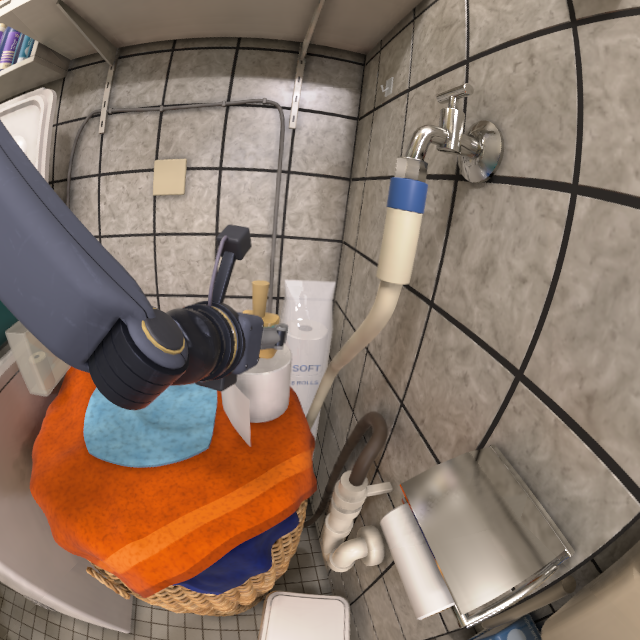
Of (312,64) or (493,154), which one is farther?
(312,64)

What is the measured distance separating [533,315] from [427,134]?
0.175 metres

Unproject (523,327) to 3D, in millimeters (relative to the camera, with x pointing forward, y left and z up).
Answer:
(199, -164, -6)

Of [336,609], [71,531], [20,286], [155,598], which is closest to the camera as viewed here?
[20,286]

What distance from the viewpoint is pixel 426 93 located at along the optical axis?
0.306m

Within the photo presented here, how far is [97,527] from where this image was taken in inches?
8.72

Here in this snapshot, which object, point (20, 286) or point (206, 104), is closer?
point (20, 286)

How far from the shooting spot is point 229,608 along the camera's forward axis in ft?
1.135

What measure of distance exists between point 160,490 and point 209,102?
725 mm

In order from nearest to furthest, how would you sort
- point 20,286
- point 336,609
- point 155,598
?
point 20,286, point 155,598, point 336,609

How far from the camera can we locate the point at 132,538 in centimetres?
22.6

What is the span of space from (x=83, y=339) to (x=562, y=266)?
1.003 feet

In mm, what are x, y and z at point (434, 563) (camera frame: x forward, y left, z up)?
(151, -82, -175)

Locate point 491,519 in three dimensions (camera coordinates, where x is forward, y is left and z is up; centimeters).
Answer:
(14.7, -11.8, -13.7)

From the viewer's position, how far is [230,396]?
0.412 meters

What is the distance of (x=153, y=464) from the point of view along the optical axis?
0.333m

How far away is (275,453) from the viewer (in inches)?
15.83

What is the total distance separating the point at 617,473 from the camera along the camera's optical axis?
0.098 m

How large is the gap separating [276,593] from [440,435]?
541mm

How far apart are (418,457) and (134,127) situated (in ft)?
2.727

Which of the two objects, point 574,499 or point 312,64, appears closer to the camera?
point 574,499

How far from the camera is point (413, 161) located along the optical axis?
220 millimetres

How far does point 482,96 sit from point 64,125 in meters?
0.850
